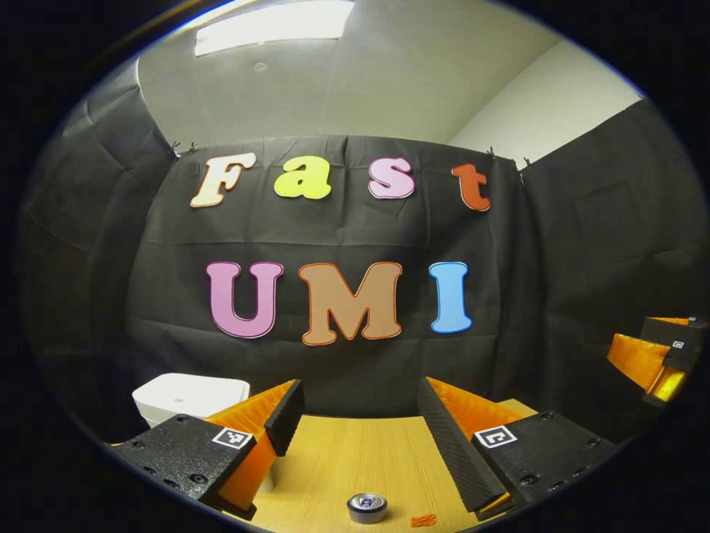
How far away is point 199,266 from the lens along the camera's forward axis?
74.7cm

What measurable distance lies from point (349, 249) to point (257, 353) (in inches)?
20.50

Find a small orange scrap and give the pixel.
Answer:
(422, 520)

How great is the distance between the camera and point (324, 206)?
2.723 ft

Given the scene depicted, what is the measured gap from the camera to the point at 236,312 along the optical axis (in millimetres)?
734

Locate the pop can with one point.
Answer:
(367, 508)

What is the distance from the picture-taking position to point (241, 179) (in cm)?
83.5

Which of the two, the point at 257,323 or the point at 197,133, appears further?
the point at 197,133

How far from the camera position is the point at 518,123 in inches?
34.62

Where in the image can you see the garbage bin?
(189, 392)

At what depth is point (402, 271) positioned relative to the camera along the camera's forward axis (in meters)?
0.782

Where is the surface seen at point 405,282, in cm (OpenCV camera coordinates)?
(17.1, 6.1, 77.8)

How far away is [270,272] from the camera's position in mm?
753

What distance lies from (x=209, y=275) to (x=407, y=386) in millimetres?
848

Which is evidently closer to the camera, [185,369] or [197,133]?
[185,369]

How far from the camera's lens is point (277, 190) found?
83.2 centimetres

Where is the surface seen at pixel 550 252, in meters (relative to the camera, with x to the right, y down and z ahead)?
(0.702, -0.059, 0.627)

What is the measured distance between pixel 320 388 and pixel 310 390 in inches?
1.43

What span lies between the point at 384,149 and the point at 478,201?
47.0cm
